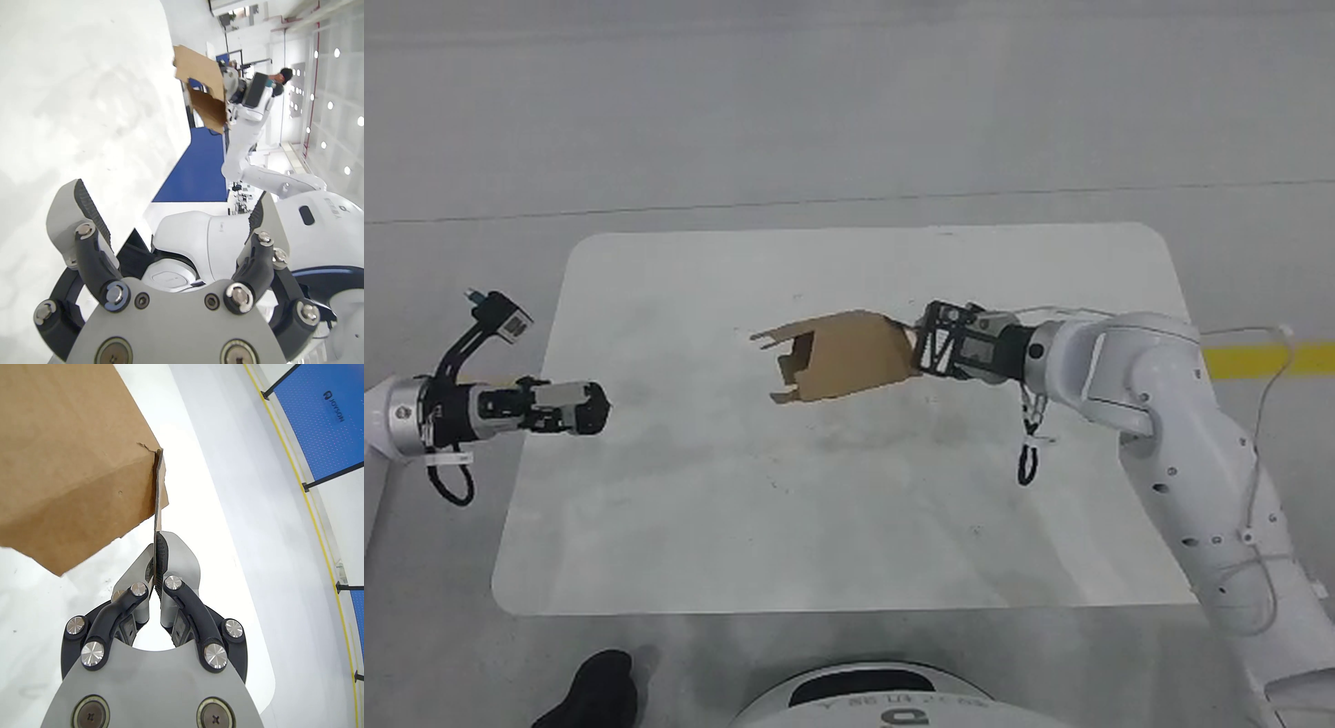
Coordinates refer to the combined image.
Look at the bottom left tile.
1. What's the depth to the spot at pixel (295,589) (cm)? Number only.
179.9
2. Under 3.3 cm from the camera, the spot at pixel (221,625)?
Nope
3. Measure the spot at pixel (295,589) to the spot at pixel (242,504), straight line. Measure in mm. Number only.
1072
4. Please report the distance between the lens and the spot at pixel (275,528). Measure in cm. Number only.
174.0
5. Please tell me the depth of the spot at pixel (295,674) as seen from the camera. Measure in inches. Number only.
64.0
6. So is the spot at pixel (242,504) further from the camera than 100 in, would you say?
Nope
